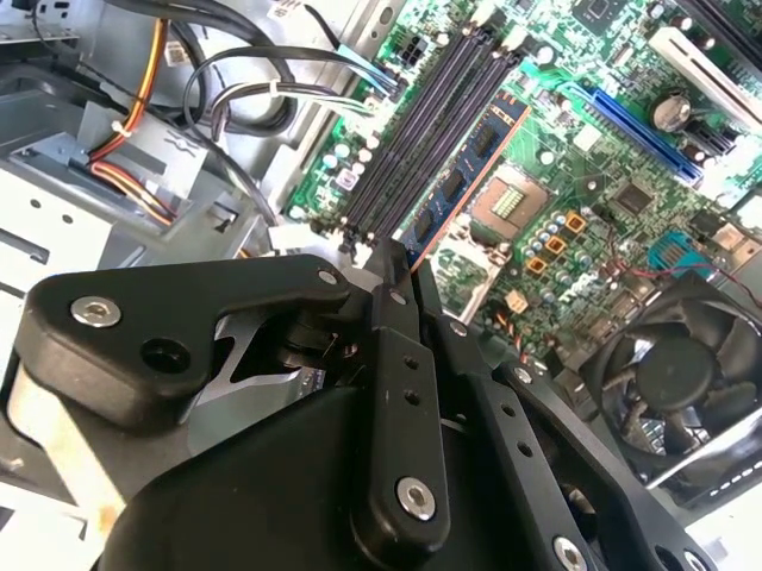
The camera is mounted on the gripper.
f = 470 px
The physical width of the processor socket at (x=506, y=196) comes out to 1.4 inches.
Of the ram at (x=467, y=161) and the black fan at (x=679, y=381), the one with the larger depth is the black fan.
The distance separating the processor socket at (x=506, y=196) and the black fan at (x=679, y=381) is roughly 5.6 inches.
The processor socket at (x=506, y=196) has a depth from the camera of 11.8 inches.
